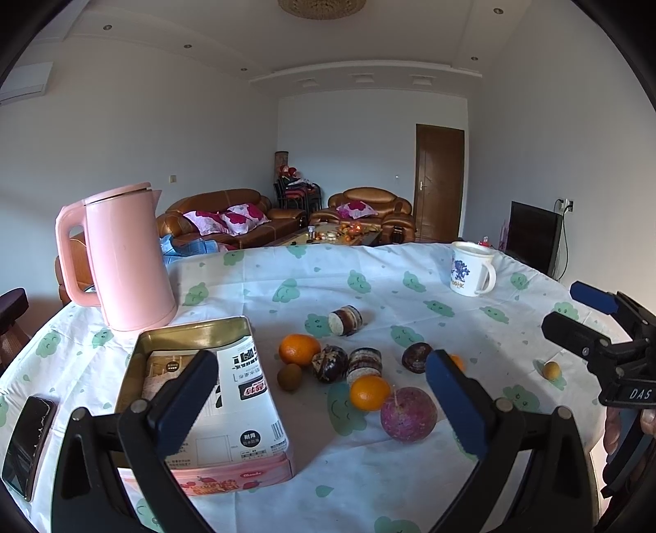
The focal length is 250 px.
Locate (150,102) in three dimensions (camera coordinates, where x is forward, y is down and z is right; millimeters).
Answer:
(1723, -1948, -1866)

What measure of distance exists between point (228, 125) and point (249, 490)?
402.0cm

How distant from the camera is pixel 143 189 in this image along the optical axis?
285 mm

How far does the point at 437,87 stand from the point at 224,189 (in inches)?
152.47

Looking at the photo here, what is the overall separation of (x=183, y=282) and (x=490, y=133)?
384.5 centimetres

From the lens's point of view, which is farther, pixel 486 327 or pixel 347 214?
pixel 347 214

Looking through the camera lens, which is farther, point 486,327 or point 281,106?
point 281,106

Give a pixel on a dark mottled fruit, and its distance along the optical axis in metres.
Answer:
(329, 362), 0.246 metres

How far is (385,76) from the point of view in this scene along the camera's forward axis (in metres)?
2.87

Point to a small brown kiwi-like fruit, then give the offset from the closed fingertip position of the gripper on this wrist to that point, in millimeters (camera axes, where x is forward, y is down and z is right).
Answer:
[289,376], offset (115, 65, -33)

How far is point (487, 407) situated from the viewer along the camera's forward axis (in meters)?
0.06

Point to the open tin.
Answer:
(192,335)

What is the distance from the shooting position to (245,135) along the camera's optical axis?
3.43m

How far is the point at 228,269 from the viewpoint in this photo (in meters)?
0.47

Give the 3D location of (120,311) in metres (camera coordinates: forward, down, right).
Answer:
(0.293, 0.048, -0.309)

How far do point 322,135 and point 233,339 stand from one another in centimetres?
463.0

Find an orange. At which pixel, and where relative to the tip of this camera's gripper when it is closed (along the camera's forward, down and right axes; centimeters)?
(369, 392), offset (8.4, 7.0, 4.5)

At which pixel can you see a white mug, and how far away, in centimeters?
[471,269], 43.3 centimeters

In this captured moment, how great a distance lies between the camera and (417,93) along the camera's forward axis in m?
3.26

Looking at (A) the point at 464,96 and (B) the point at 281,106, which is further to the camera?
(B) the point at 281,106

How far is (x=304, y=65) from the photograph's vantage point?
9.200ft

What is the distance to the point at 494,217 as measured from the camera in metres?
2.64

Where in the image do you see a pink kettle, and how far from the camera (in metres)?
(122, 258), 0.278 metres
